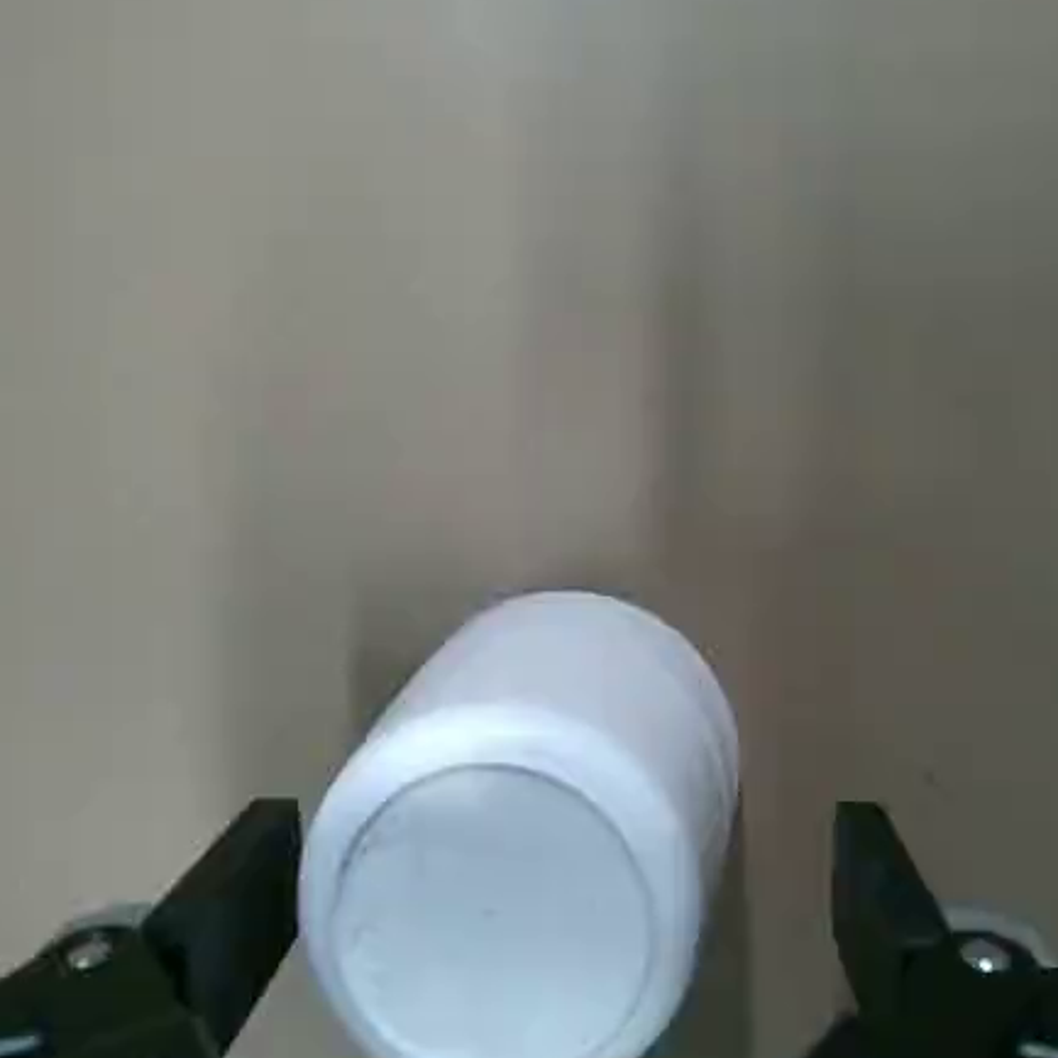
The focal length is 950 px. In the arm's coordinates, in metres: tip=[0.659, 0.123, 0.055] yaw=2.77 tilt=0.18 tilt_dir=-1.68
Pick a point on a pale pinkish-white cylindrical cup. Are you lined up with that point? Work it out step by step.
Pale pinkish-white cylindrical cup: at (521, 853)
Where the gripper would land: (574, 829)
Error right in the picture ≈ -0.003 m
Error up in the picture ≈ 0.005 m, ignoring height (the point only appears below the landing spot because of the viewpoint)
Picture right, in the arm's axes = (cos(yaw), sin(yaw)) = (cos(2.77), sin(2.77)) = (-0.932, 0.363)
Picture up, in the arm's axes = (-sin(yaw), cos(yaw)) = (-0.363, -0.932)
Move = error right × picture right + error up × picture up = -0.003 × (-0.932, 0.363) + 0.005 × (-0.363, -0.932) = (0.001, -0.006) m
Target = tip + move = (0.659, 0.123) + (0.001, -0.006) = (0.660, 0.117) m
Distance to move = √(0.001² + (-0.006)²) = 0.006 m
Lined up (within 0.02 m)? 0.006 < 0.02, so yes
